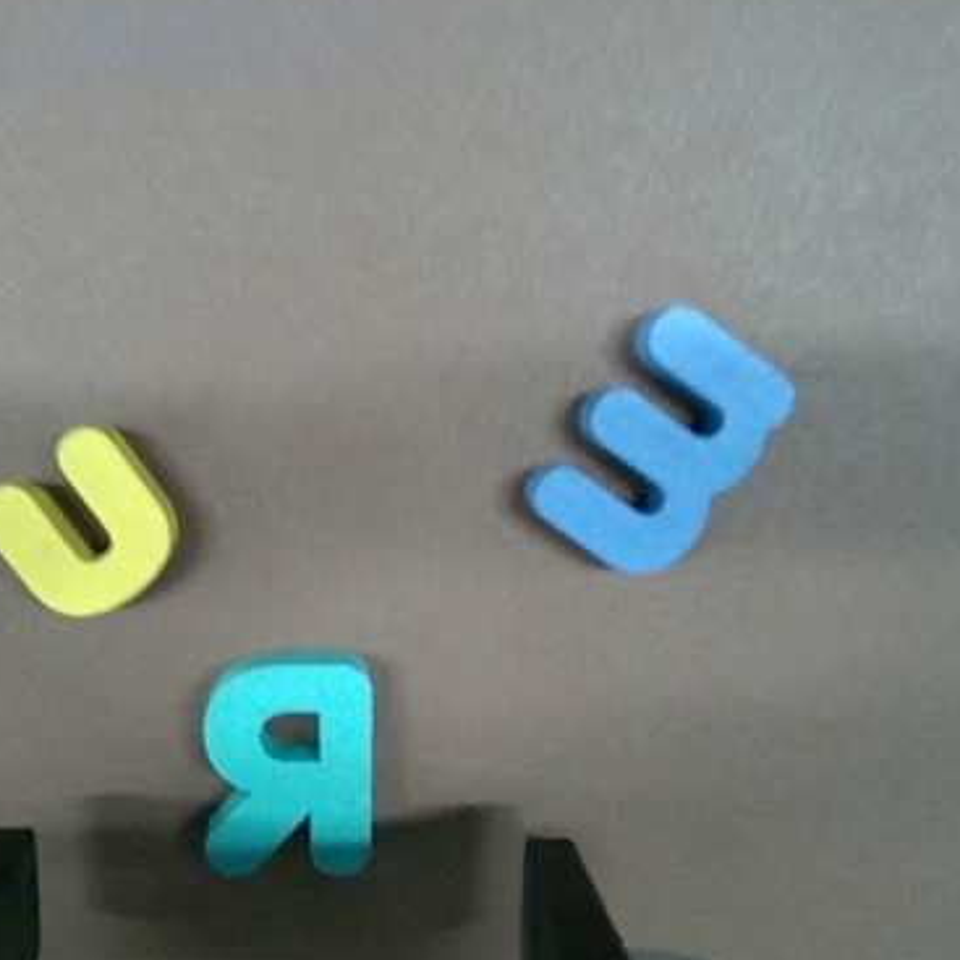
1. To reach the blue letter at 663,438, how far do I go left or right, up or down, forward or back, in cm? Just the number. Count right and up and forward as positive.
(+5.7, +7.5, -1.1)
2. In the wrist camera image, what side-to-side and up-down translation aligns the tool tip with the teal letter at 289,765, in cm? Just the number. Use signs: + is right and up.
(+0.2, +2.6)
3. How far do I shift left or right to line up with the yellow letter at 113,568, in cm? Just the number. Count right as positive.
-2.3
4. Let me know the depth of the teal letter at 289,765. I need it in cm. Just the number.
15.4
